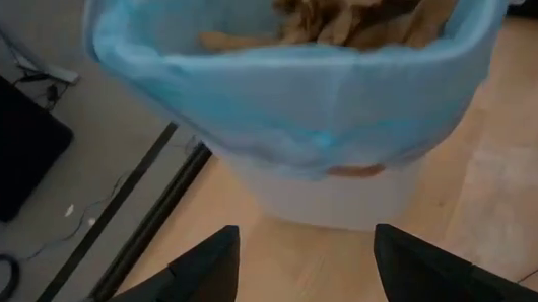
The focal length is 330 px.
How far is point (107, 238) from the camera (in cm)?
154.2
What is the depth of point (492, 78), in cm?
46.7
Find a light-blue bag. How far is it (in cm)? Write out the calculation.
Position in the image: (305, 108)
Opposite edges: (134, 87), (476, 87)
Span in the image = 476 - 134 = 342 px
Real span ~ 19.5 cm
Distance = focal length * real span / span in the image = 330 * 19.5 / 342 = 18.8 cm
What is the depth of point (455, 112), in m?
0.180
